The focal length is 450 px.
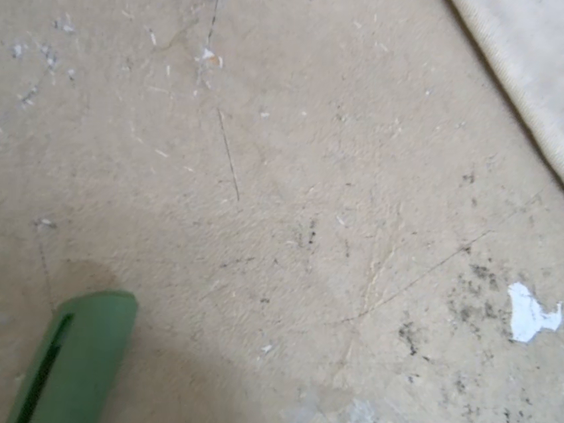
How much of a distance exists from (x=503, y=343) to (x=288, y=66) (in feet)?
0.384

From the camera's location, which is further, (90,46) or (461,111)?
(461,111)

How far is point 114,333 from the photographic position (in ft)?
0.317

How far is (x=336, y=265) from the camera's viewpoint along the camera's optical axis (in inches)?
5.35

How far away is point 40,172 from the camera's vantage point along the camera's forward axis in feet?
0.356

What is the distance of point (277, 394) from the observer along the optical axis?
117 millimetres

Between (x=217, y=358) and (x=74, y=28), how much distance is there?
3.49 inches

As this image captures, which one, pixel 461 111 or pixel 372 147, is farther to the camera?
pixel 461 111

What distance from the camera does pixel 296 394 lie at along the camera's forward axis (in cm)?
12.0

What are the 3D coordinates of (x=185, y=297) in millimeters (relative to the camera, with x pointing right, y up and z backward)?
(-25, -21, -114)

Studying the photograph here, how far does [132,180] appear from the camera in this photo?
11.7 cm

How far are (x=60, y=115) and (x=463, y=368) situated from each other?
14.0 cm

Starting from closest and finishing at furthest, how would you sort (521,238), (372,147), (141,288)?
(141,288) → (372,147) → (521,238)

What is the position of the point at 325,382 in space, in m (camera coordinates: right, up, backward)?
(0.013, -0.047, -0.124)

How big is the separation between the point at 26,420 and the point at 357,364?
0.086 meters

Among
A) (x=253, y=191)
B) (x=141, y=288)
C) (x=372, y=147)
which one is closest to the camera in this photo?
(x=141, y=288)

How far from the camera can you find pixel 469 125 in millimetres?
178

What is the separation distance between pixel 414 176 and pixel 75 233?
11.0 centimetres

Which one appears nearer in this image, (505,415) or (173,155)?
(173,155)

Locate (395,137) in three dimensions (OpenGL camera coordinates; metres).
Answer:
(0.040, 0.023, -0.160)

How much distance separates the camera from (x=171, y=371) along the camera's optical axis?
0.108m

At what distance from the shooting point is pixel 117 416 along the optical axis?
0.329 ft

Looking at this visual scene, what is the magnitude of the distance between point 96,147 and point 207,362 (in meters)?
0.059
